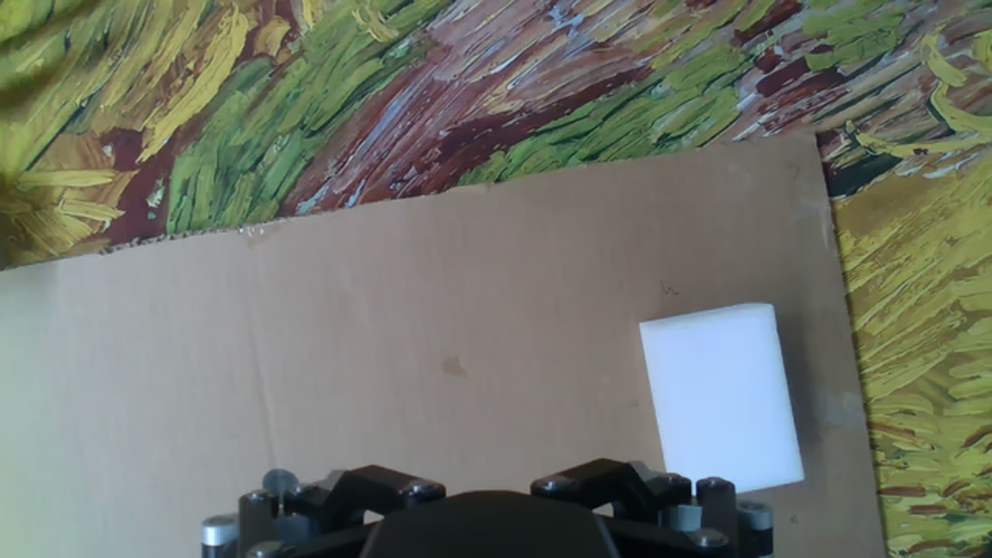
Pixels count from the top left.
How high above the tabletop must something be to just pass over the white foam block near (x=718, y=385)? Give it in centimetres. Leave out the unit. 4.3
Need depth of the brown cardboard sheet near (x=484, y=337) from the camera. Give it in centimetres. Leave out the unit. 41.8
